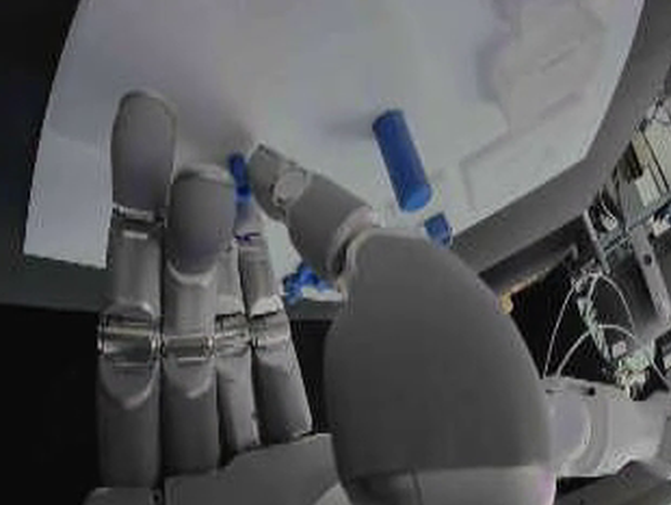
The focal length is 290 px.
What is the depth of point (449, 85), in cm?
13.9
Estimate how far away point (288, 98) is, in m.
0.127
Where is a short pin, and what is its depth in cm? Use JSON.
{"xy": [405, 161], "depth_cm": 12.2}
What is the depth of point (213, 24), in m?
0.089
